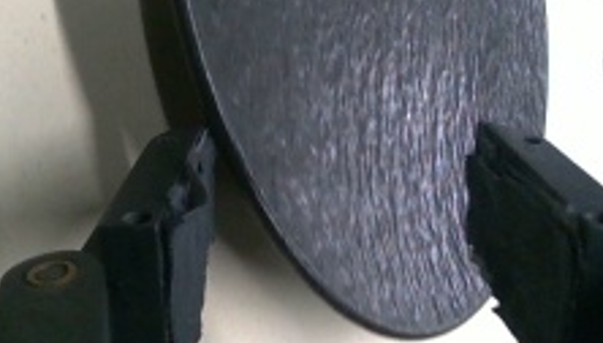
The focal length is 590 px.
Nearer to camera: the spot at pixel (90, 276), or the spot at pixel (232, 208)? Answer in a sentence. Between the spot at pixel (232, 208) and the spot at pixel (90, 276), the nearer to the camera turns out to be the spot at pixel (90, 276).
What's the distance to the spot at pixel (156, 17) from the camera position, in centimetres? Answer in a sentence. The spot at pixel (156, 17) sits 13 centimetres from the camera.
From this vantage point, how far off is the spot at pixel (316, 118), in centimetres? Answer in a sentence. The spot at pixel (316, 118) sits 16 centimetres from the camera.
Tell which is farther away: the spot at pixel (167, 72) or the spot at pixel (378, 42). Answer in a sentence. As for the spot at pixel (167, 72) and the spot at pixel (378, 42), the farther away is the spot at pixel (378, 42).
